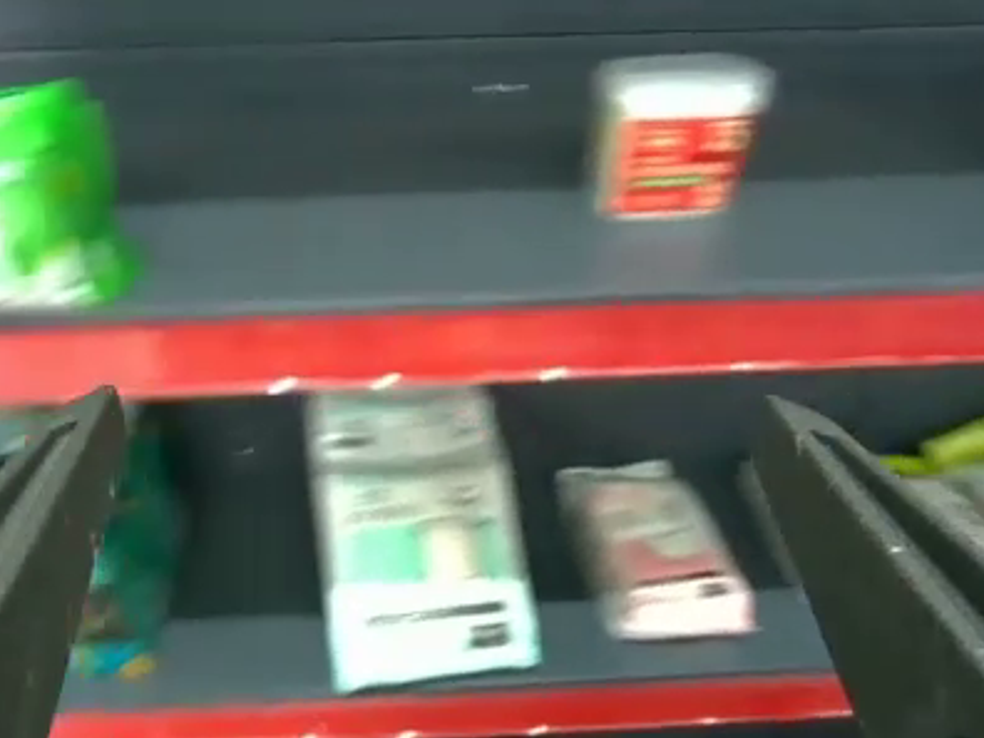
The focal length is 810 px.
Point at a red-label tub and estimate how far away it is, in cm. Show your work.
Position in the image: (677, 135)
Endpoints: (684, 55), (684, 217)
Span in the image = 217 - 55 = 162 px
Actual span ≈ 8.9 cm
Distance = focal length × actual span / span in the image = 810 × 8.9 / 162 = 44.5 cm
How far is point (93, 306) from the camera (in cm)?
42.6
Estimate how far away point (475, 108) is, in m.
0.647
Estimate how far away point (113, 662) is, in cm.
75.7
